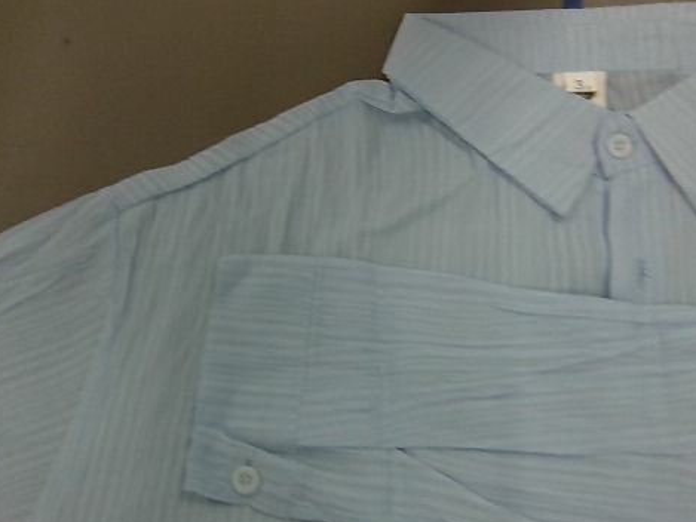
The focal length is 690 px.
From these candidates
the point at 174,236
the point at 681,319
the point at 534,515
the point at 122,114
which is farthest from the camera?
the point at 122,114

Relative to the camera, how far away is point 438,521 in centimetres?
28.5

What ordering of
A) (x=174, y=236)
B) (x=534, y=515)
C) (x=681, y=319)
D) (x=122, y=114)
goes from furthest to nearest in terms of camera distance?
(x=122, y=114)
(x=174, y=236)
(x=681, y=319)
(x=534, y=515)

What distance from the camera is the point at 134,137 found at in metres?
0.367

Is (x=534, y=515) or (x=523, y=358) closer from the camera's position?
(x=534, y=515)

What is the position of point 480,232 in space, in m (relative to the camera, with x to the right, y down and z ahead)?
(0.063, -0.014, 0.330)

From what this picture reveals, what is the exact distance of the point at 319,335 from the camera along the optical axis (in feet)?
1.044

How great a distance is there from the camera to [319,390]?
1.013 feet

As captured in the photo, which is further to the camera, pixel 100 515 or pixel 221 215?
pixel 221 215

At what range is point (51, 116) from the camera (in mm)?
377

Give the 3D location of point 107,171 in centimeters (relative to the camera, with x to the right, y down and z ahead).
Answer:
(-12.6, -4.7, 36.2)

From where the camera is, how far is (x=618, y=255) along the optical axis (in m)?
0.317

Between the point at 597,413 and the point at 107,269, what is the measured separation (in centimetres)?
24.0

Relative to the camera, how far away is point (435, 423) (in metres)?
0.298

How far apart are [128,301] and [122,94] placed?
0.393 ft

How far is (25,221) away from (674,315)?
31.9cm

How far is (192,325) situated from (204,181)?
76mm

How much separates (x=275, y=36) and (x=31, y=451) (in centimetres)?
24.5

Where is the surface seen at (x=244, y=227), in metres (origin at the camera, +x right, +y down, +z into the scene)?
(-0.052, -0.017, 0.343)

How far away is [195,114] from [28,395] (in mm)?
164

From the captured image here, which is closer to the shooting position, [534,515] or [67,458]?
[534,515]

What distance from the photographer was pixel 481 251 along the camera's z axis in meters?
0.326

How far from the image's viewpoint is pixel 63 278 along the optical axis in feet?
1.127
